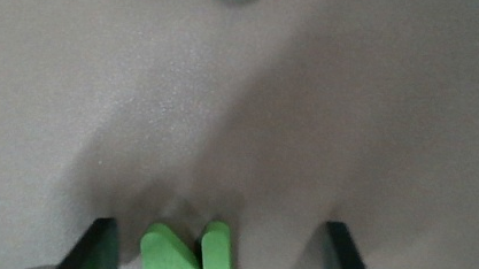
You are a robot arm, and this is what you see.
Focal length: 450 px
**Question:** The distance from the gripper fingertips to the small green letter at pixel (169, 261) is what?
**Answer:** about 1 in

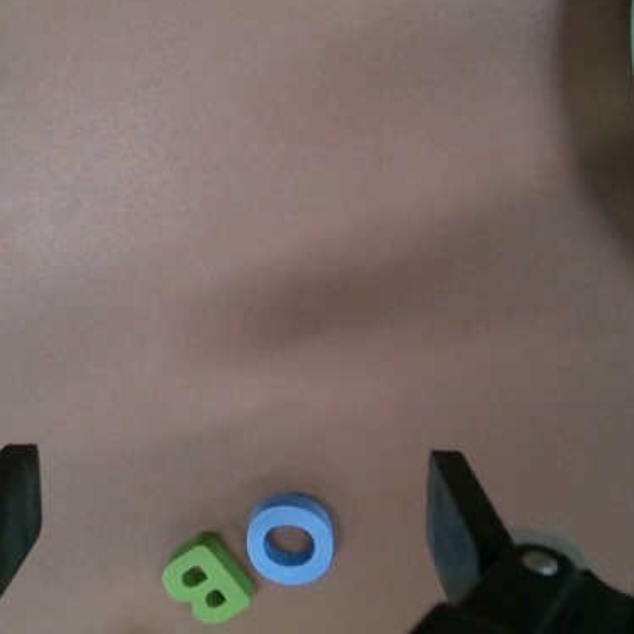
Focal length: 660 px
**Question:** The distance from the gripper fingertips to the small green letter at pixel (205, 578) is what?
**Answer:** about 4 in

